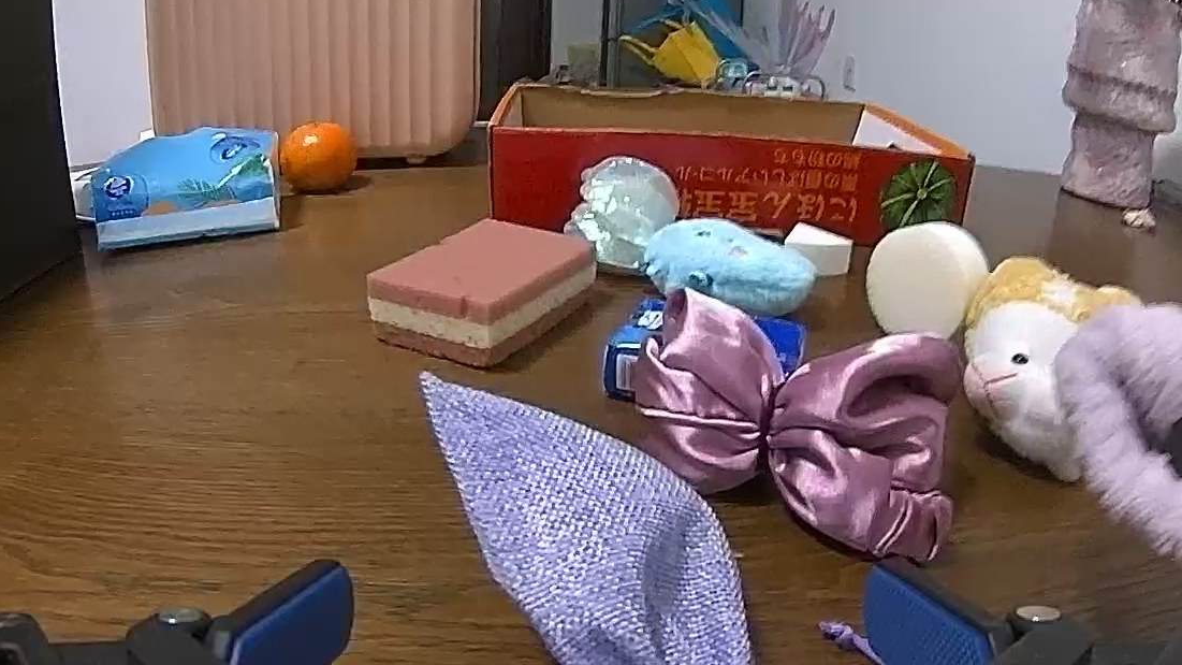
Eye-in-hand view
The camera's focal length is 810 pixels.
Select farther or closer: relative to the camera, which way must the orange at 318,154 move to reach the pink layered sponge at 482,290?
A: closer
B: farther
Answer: A
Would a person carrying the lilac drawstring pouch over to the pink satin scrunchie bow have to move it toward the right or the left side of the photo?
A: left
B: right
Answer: B
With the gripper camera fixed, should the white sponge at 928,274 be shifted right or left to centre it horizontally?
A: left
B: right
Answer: A
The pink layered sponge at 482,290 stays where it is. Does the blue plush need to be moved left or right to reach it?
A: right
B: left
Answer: B
